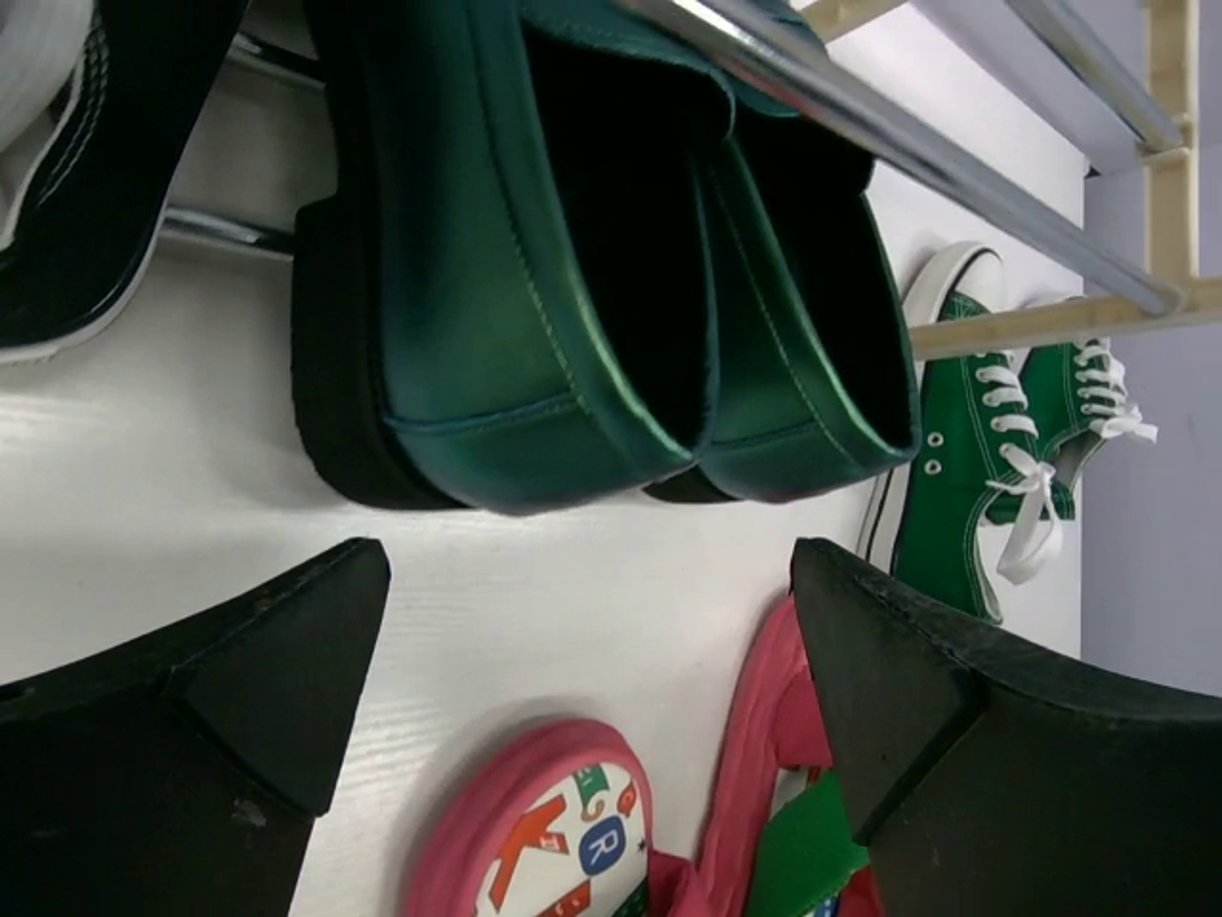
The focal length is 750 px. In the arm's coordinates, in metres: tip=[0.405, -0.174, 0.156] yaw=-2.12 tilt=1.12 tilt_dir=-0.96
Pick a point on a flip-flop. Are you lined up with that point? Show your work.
Flip-flop: pixel (545, 835)
Going straight down, the gripper lands at: (340, 542)
Offset right in the image ≈ 0.067 m
Offset up in the image ≈ -0.108 m
Image right, in the arm's axes = (cos(yaw), sin(yaw)) = (cos(-2.12), sin(-2.12)) = (-0.522, -0.853)
Image up, in the arm's axes = (-sin(yaw), cos(yaw)) = (0.853, -0.522)
Move = offset right × image right + offset up × image up = 0.067 × (-0.522, -0.853) + (-0.108) × (0.853, -0.522) = (-0.127, -0.001) m
Goal = tip + move = (0.405, -0.174) + (-0.127, -0.001) = (0.278, -0.175) m
Distance to move = √((-0.127)² + (-0.001)²) = 0.127 m
Lined up (within 0.02 m)? 0.127 ≥ 0.02, so no
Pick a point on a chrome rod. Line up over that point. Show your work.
Chrome rod: pixel (774, 56)
Going straight down, the gripper lands at: (340, 542)
Offset right in the image ≈ 0.002 m
Offset up in the image ≈ 0.080 m
Image right, in the arm's axes = (cos(yaw), sin(yaw)) = (cos(-2.12), sin(-2.12)) = (-0.522, -0.853)
Image up, in the arm's axes = (-sin(yaw), cos(yaw)) = (0.853, -0.522)
Move = offset right × image right + offset up × image up = 0.002 × (-0.522, -0.853) + 0.080 × (0.853, -0.522) = (0.067, -0.043) m
Goal = tip + move = (0.405, -0.174) + (0.067, -0.043) = (0.472, -0.217) m
Distance to move = √(0.067² + (-0.043)²) = 0.080 m
Already lined up (within 0.02 m)? 0.080 ≥ 0.02, so no
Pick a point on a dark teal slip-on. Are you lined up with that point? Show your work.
Dark teal slip-on: pixel (506, 329)
Going straight down, the gripper lands at: (340, 542)
Offset right in the image ≈ -0.003 m
Offset up in the image ≈ 0.051 m
Image right, in the arm's axes = (cos(yaw), sin(yaw)) = (cos(-2.12), sin(-2.12)) = (-0.522, -0.853)
Image up, in the arm's axes = (-sin(yaw), cos(yaw)) = (0.853, -0.522)
Move = offset right × image right + offset up × image up = -0.003 × (-0.522, -0.853) + 0.051 × (0.853, -0.522) = (0.045, -0.024) m
Goal = tip + move = (0.405, -0.174) + (0.045, -0.024) = (0.450, -0.198) m
Distance to move = √(0.045² + (-0.024)²) = 0.051 m
Lined up (within 0.02 m)? 0.051 ≥ 0.02, so no
